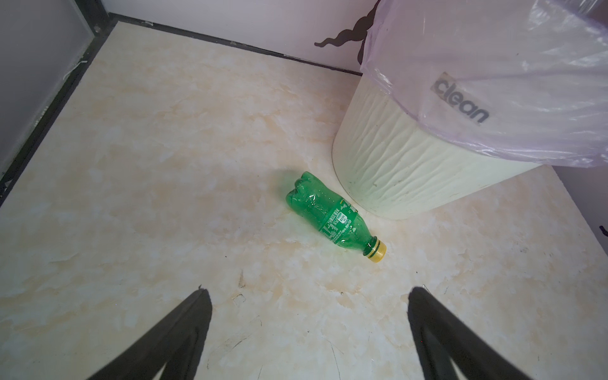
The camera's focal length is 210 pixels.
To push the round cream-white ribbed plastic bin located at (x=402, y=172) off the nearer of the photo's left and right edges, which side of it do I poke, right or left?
Left

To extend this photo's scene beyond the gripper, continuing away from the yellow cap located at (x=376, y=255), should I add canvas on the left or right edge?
Left

